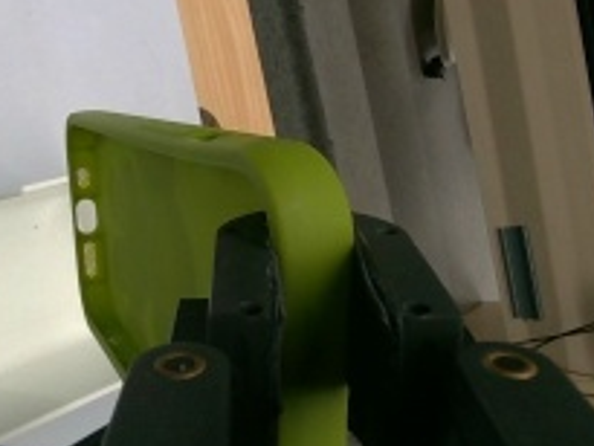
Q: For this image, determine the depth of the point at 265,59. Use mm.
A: 1470 mm.
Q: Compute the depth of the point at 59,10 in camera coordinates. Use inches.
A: 14.6 in.
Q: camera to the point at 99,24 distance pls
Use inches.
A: 15.4 in.
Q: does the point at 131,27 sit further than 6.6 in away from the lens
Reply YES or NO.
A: YES.
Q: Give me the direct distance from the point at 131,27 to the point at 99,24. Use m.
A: 0.025 m.
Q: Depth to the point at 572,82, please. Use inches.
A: 51.0 in.
